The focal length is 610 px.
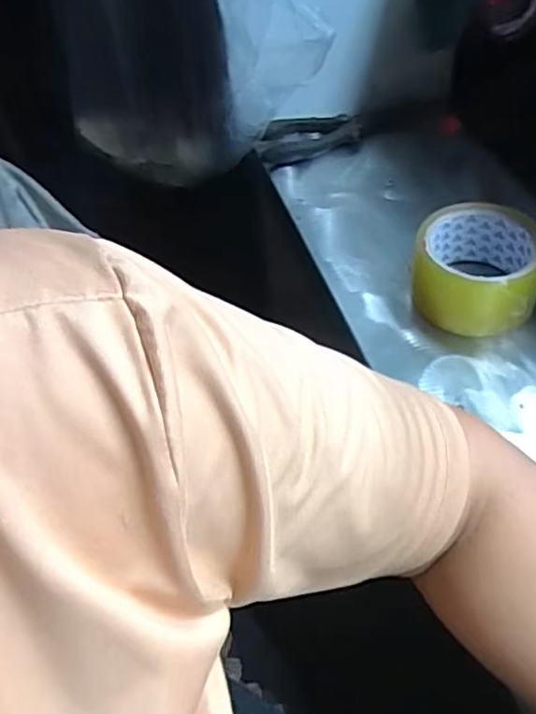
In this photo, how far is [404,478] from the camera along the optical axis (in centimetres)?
27.1

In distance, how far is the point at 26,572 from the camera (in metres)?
0.170

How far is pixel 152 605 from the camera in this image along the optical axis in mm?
203

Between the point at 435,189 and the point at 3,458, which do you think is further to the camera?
the point at 435,189

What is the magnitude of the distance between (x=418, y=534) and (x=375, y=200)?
1.273ft

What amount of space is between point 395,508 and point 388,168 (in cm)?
44.4

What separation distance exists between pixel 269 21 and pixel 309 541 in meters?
0.453

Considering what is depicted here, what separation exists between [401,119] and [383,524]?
54.7 centimetres

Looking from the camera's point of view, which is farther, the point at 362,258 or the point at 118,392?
the point at 362,258

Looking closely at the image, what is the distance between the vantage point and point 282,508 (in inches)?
9.43

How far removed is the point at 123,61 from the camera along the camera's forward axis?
0.736 m

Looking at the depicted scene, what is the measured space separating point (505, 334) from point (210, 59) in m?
0.396

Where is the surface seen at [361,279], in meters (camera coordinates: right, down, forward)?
(0.081, -0.067, 0.522)

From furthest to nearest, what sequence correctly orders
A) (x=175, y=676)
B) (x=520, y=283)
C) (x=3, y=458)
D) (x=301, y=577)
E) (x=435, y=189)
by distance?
(x=435, y=189)
(x=520, y=283)
(x=301, y=577)
(x=175, y=676)
(x=3, y=458)

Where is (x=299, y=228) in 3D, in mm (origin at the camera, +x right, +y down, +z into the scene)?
(30, -121, 567)

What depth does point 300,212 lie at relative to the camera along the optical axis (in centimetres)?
58.9

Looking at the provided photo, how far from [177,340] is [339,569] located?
144 millimetres

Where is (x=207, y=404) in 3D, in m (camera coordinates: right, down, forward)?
(-0.020, 0.016, 0.207)

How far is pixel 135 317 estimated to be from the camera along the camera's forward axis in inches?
7.52

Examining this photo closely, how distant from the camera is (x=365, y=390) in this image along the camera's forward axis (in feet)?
0.907

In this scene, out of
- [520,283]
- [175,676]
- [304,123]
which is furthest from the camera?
[304,123]

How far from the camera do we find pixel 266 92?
0.618m

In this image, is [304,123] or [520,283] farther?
[304,123]
